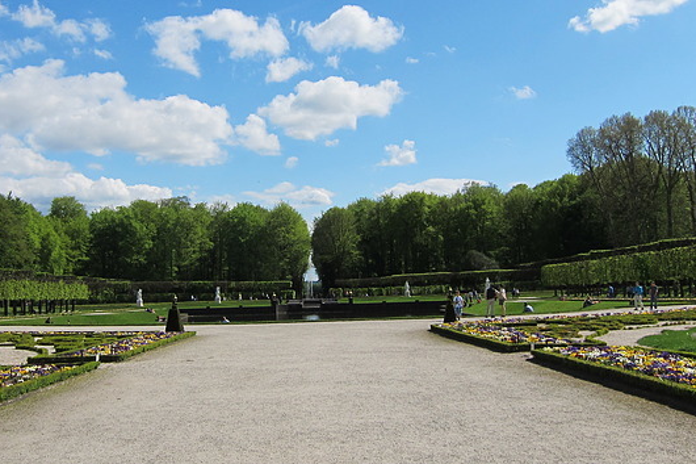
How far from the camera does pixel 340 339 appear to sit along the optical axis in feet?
68.0

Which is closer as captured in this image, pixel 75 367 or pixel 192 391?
pixel 192 391

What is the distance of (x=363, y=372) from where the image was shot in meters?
13.0

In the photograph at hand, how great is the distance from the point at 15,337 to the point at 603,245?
2483 inches

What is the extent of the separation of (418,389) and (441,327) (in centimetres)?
1242

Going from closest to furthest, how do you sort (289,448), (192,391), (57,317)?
(289,448)
(192,391)
(57,317)

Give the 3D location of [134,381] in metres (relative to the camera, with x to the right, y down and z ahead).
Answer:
(-4.07, 2.86, 12.49)

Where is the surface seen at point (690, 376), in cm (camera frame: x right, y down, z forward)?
(495, 210, 1039)

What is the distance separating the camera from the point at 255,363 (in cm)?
1494

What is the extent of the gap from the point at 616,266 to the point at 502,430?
43.8 m

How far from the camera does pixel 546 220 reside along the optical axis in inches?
3092

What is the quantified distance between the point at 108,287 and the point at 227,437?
66222 mm

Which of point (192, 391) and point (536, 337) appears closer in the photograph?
point (192, 391)

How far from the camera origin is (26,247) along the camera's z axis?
69.5 metres

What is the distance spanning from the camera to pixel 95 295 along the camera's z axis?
2656 inches

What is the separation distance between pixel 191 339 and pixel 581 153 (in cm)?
5499

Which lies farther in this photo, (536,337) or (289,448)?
(536,337)

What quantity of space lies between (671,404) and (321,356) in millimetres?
8063

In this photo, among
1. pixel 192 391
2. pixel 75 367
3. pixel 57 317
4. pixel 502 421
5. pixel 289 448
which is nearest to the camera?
pixel 289 448

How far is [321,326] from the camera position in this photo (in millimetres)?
28333

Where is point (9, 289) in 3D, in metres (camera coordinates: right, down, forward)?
(-25.23, 4.35, 47.86)

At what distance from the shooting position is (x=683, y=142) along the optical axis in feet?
198

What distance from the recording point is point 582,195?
74112mm
